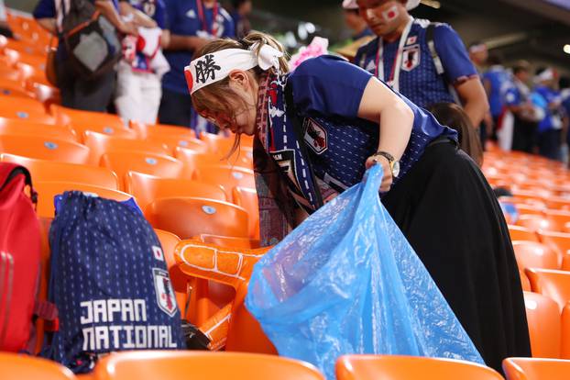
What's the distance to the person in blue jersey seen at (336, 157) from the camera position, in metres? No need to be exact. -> 2.65 m or so.
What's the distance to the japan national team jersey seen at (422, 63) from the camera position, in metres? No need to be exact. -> 3.61 m or so.
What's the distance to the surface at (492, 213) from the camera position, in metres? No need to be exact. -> 2.65 m or so.
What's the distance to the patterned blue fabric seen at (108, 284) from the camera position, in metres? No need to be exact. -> 2.19 m or so.
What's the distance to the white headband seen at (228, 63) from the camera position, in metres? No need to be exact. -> 2.61 m or so.
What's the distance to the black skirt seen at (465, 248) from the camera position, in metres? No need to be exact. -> 2.59 m or so.
